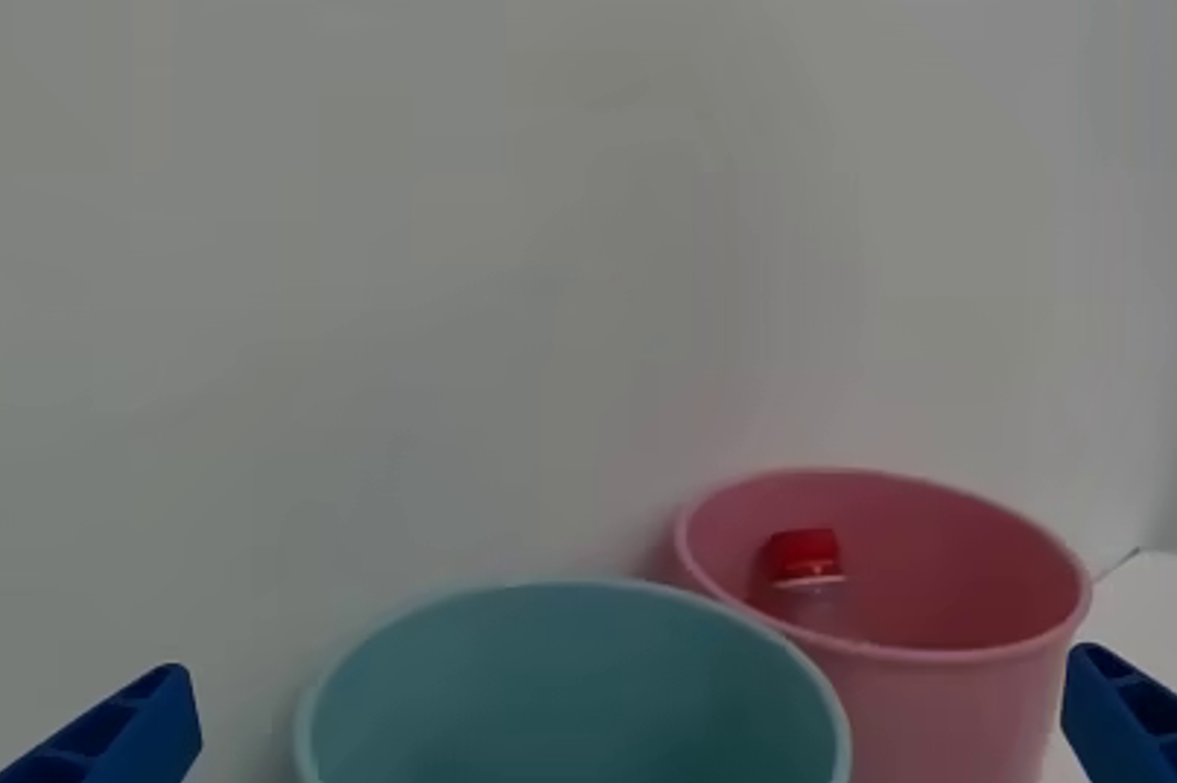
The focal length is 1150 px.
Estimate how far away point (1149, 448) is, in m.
0.93
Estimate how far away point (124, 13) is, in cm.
29.4
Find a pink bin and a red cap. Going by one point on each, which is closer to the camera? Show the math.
Pink bin: at (950, 667), depth ≈ 39.4 cm
Red cap: at (790, 556), depth ≈ 52.4 cm
Comparison: 39.4 < 52.4
Closer to the camera: pink bin
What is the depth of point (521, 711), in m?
0.42
